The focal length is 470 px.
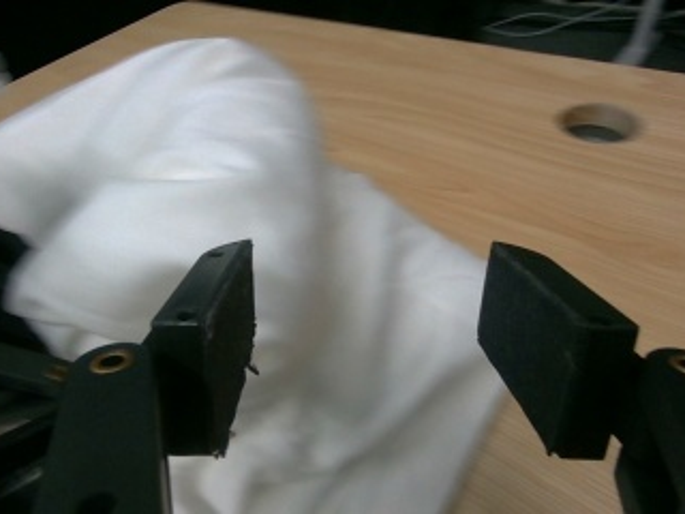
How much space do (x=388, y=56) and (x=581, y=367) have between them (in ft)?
1.349

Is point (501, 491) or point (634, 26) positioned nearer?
point (501, 491)

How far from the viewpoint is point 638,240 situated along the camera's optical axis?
0.794 feet

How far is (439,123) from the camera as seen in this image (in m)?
0.339

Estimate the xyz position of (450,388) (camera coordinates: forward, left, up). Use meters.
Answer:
(0.194, -0.044, -0.054)

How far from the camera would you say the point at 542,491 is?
0.165 meters

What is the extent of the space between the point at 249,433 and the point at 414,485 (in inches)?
2.53

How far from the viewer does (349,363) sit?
197 mm

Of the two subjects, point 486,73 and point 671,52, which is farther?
point 671,52

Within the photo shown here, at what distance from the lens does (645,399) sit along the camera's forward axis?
0.203ft

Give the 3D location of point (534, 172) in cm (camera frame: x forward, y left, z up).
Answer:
(28.9, -11.7, 5.2)

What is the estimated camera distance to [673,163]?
282 millimetres

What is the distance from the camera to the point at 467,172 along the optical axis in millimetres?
296

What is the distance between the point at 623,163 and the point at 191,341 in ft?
0.983

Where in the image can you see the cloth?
(191, 215)

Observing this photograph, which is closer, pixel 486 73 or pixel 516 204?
pixel 516 204

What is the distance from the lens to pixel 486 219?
26.4cm

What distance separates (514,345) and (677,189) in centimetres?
24.5
